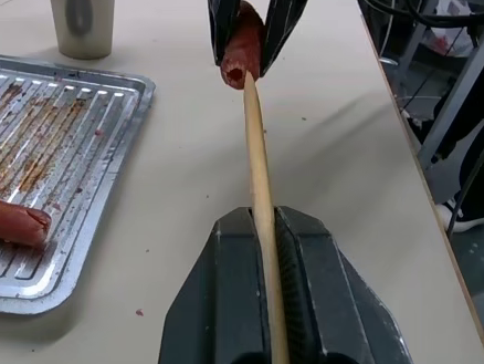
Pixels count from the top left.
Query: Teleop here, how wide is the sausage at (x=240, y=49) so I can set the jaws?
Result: ~1.3 centimetres
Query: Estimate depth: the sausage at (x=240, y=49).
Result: ~16.1 centimetres
